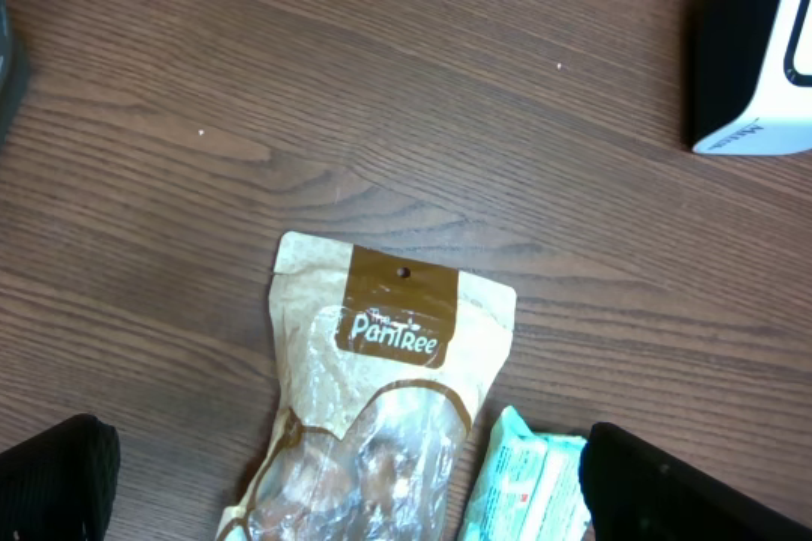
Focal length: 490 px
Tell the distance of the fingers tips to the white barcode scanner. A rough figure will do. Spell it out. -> thirteen inches
